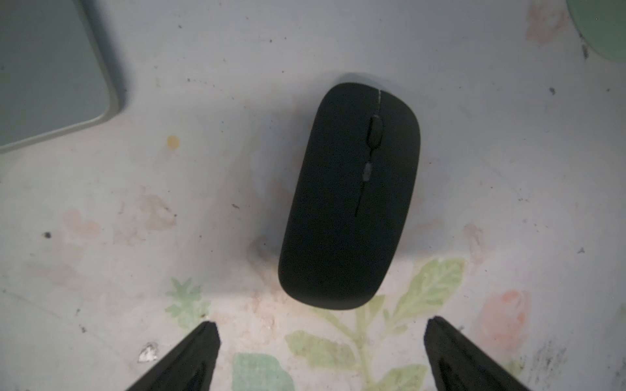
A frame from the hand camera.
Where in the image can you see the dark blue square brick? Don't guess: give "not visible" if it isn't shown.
not visible
Quick check: width of the black mouse near 349,196? Don't guess: give "not visible" if it isn't shown.
5.9 centimeters.
